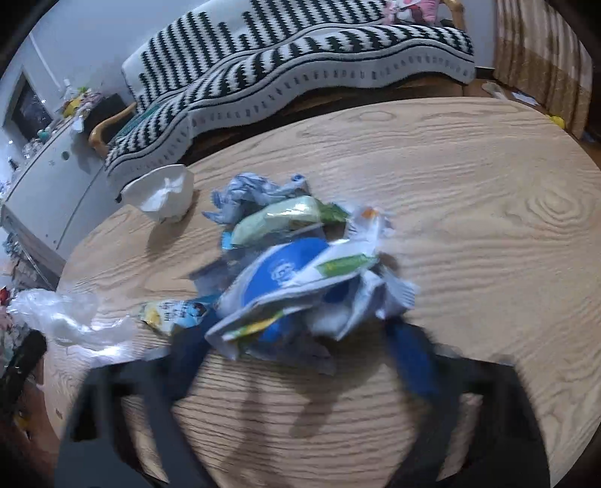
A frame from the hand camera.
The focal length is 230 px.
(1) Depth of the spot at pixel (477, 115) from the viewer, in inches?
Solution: 7.5 in
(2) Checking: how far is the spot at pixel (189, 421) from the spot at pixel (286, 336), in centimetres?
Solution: 12.3 cm
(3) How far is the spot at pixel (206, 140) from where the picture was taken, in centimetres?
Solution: 70.1 cm
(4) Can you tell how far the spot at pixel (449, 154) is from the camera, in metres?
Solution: 0.173 m
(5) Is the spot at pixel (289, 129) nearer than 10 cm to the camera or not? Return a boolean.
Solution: false
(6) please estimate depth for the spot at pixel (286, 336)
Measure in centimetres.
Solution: 9.3 cm
